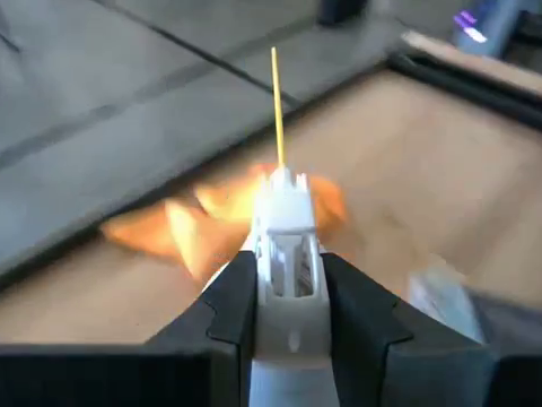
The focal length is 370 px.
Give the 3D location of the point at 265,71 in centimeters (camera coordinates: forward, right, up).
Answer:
(238.3, -3.7, 85.5)

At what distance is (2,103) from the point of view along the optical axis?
80.73 inches

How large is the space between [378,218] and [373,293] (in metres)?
0.391

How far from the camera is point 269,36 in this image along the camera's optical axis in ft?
9.060

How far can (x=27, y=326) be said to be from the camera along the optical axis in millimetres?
338

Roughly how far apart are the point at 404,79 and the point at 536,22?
2.181m

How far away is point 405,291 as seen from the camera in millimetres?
385

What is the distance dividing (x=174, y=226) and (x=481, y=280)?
331 mm

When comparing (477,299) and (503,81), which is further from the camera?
(503,81)

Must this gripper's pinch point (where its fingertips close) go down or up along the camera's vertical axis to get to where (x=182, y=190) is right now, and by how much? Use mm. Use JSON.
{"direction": "up", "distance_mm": 37}

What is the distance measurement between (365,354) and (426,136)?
56.8 centimetres

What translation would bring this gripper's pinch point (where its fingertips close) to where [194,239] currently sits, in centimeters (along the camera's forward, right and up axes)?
(24.1, -7.8, -1.4)

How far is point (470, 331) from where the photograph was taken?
1.117ft

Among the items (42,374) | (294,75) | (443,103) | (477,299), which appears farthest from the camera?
(294,75)

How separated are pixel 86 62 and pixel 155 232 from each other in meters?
2.514

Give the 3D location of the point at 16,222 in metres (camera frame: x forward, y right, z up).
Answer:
(1.428, -1.044, -0.076)

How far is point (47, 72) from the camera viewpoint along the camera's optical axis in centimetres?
231.1

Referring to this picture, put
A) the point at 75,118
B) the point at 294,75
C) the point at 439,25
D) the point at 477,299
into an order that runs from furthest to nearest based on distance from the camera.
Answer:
the point at 439,25
the point at 294,75
the point at 75,118
the point at 477,299

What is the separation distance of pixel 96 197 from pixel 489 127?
4.808ft

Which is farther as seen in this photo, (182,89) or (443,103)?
(182,89)

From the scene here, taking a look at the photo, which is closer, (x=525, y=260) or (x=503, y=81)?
(x=525, y=260)

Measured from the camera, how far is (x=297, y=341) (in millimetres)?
84

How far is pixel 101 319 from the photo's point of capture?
0.347 metres

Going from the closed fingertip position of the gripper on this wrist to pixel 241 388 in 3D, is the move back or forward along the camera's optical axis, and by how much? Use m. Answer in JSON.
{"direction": "back", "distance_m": 0.042}

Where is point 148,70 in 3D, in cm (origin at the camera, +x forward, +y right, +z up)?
(236.1, -80.8, 87.3)

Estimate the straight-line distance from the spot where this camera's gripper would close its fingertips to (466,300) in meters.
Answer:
0.321

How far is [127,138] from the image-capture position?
6.069 feet
